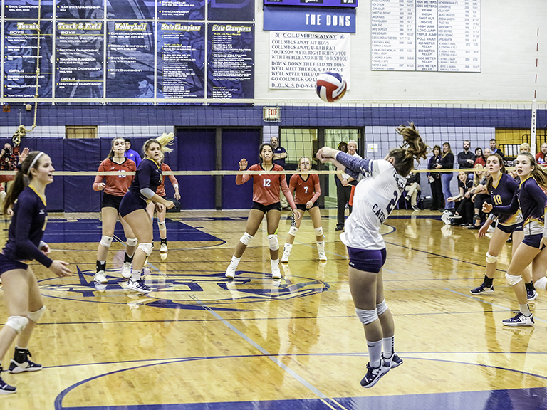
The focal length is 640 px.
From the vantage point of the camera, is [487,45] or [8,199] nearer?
[8,199]

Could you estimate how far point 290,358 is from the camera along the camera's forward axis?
4.81 meters

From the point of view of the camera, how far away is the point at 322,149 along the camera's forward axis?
4246mm

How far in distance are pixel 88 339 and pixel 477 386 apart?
3052mm

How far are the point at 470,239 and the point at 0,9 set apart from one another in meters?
13.7

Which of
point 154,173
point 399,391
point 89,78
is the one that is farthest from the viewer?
point 89,78

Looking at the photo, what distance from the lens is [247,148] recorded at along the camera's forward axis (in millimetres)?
18998

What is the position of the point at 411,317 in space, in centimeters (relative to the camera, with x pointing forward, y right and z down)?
(618, 135, 110)

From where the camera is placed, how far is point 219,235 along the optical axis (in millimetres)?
12751

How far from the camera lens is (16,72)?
17370 mm

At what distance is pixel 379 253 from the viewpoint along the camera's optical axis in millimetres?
4147

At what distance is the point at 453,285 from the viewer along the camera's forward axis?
25.8 ft

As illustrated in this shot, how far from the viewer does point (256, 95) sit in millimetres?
18322

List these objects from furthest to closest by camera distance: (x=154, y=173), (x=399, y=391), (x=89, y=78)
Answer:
(x=89, y=78) → (x=154, y=173) → (x=399, y=391)

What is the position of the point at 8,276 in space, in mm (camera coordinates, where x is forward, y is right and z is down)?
(4182, -1731, 468)

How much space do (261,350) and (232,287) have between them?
2.58 m

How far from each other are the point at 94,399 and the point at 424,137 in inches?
646

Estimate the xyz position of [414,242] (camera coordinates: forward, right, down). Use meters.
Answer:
(12.03, 2.67, 0.71)

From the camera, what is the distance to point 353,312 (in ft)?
20.9

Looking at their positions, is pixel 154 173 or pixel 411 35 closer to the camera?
pixel 154 173

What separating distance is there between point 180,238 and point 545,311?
730 centimetres

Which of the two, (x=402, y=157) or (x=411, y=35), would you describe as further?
(x=411, y=35)

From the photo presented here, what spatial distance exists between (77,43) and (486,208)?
570 inches
